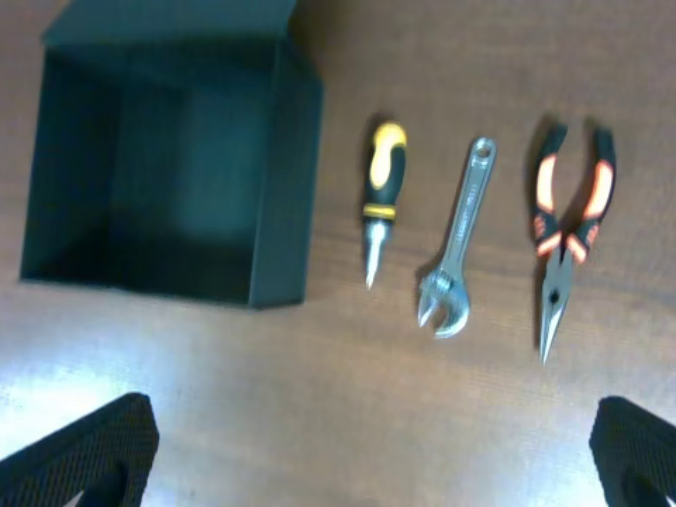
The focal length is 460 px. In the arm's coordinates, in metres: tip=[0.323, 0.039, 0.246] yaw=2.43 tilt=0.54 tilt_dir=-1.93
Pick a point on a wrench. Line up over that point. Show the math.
Wrench: at (444, 293)
Where the gripper would land: (445, 324)
Error right in the image ≈ 0.000 m
Error up in the image ≈ 0.023 m
Image right, in the arm's axes = (cos(yaw), sin(yaw)) = (cos(2.43), sin(2.43)) = (-0.757, 0.653)
Image up, in the arm's axes = (-sin(yaw), cos(yaw)) = (-0.653, -0.757)
Move = error right × image right + error up × image up = 0.000 × (-0.757, 0.653) + 0.023 × (-0.653, -0.757) = (-0.015, -0.017) m
Goal = tip + move = (0.323, 0.039) + (-0.015, -0.017) = (0.308, 0.022) m
Distance to move = √((-0.015)² + (-0.017)²) = 0.023 m
Lined up before the move (within 0.02 m)? 0.023 ≥ 0.02, so no
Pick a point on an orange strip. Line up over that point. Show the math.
Orange strip: at (600, 195)
Where the gripper would land: (445, 324)
Error right in the image ≈ 0.107 m
Error up in the image ≈ 0.091 m
Image right, in the arm's axes = (cos(yaw), sin(yaw)) = (cos(2.43), sin(2.43)) = (-0.757, 0.653)
Image up, in the arm's axes = (-sin(yaw), cos(yaw)) = (-0.653, -0.757)
Move = error right × image right + error up × image up = 0.107 × (-0.757, 0.653) + 0.091 × (-0.653, -0.757) = (-0.140, 0.001) m
Goal = tip + move = (0.323, 0.039) + (-0.140, 0.001) = (0.183, 0.040) m
Distance to move = √((-0.140)² + 0.001²) = 0.140 m
Lined up before the move (within 0.02 m)? 0.140 ≥ 0.02, so no
